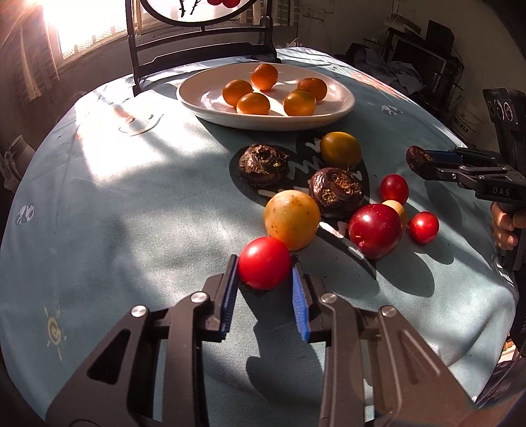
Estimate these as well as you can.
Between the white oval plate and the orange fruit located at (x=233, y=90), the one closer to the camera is the orange fruit.
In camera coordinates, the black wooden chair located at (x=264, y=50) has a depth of 0.428 meters.
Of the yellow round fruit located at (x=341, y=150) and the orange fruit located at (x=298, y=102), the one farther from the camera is the orange fruit.
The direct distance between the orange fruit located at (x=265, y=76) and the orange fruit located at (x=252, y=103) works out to 0.109 meters.
